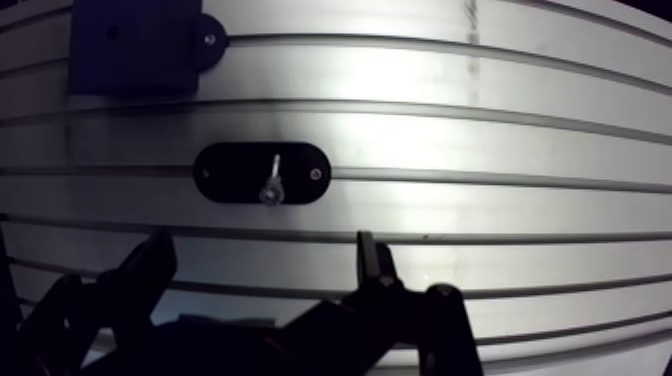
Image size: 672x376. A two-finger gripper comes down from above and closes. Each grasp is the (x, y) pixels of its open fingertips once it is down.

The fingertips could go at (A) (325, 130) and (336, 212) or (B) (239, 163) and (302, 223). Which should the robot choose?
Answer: B

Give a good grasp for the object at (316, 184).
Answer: [[270, 134], [277, 227]]

